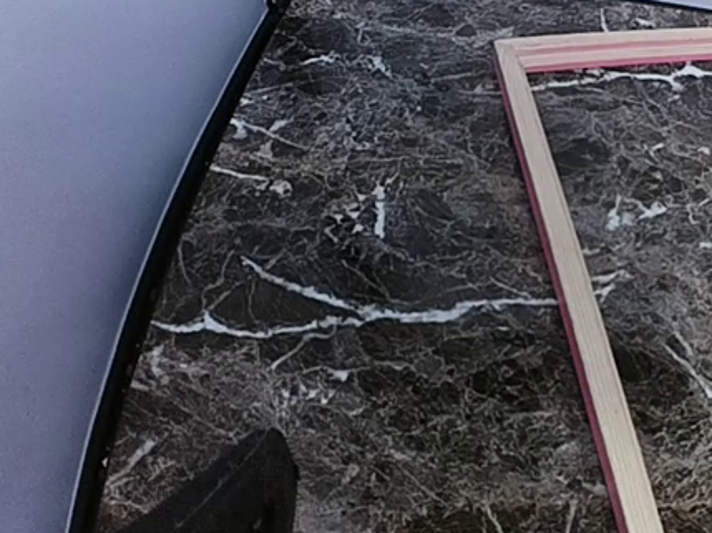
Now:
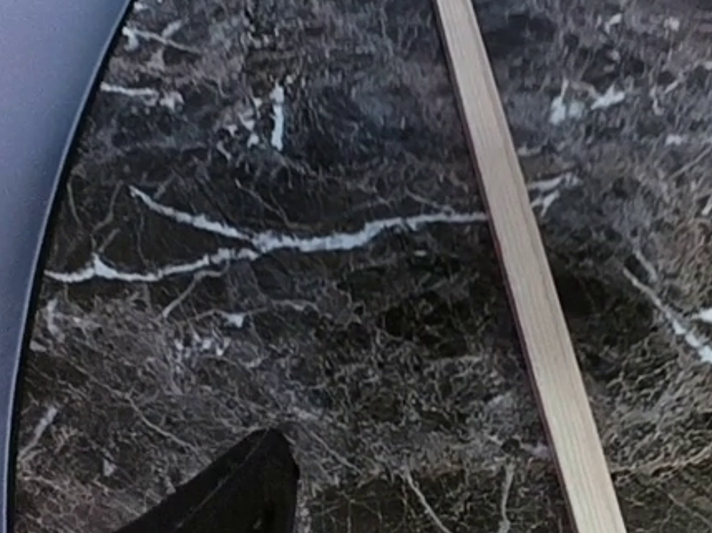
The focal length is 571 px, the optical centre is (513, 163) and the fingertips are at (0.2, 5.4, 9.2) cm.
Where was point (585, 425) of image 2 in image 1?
[638, 466]
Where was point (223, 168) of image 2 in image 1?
[330, 249]
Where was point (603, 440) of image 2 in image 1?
[650, 481]
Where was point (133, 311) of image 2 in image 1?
[242, 362]
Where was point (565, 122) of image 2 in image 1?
[618, 228]
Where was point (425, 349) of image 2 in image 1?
[506, 405]
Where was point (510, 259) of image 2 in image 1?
[579, 333]
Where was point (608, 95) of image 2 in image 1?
[653, 208]
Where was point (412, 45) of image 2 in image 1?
[493, 160]
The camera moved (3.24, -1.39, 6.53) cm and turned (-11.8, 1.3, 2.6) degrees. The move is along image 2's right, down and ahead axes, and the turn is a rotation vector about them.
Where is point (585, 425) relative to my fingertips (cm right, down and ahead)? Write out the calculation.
Same point in image 1: (638, 466)
Lens distortion: too large to triangulate
Estimated depth: about 21.0 cm
Right of the camera: about 2.9 cm
Down from the camera: about 10.5 cm
From the fingertips = (right, down, depth) - fingertips = (2.9, 10.5, 21.0) - (0.2, 5.4, 9.2) = (2.7, 5.1, 11.8) cm
Would closing now pinch that exact spot? no
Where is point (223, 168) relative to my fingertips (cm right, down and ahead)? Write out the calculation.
Same point in image 1: (330, 249)
Lens distortion: too large to triangulate
Estimated depth: about 26.9 cm
Right of the camera: about -15.0 cm
Down from the camera: about 0.3 cm
From the fingertips = (right, down, depth) - fingertips = (-15.0, 0.3, 26.9) - (0.2, 5.4, 9.2) = (-15.2, -5.1, 17.7) cm
Would closing now pinch that exact spot? no
